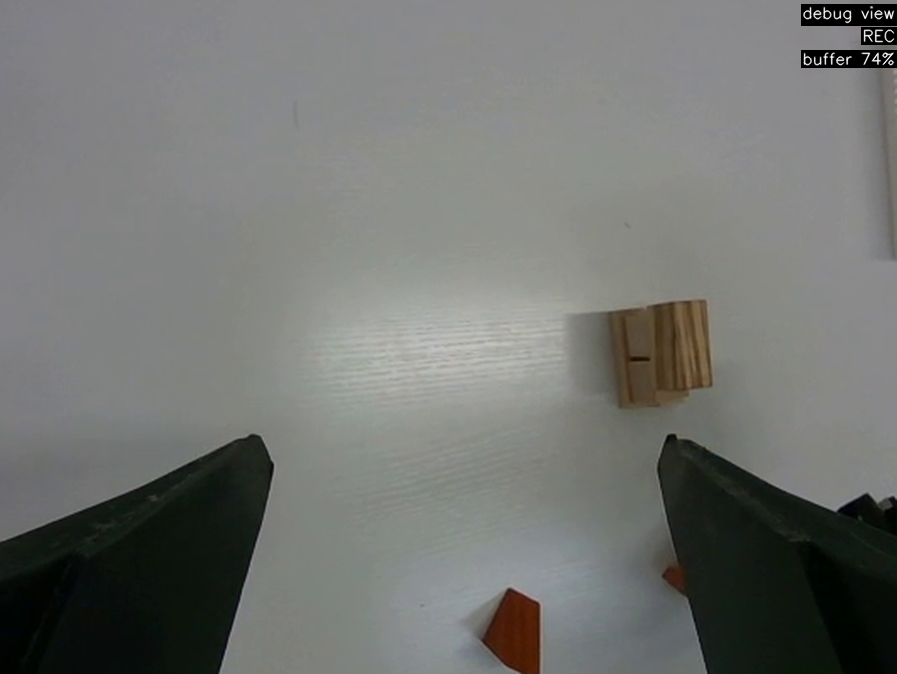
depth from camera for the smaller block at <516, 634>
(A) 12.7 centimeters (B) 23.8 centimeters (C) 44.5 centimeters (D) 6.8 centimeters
C

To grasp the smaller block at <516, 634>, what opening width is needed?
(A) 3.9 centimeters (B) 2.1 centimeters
A

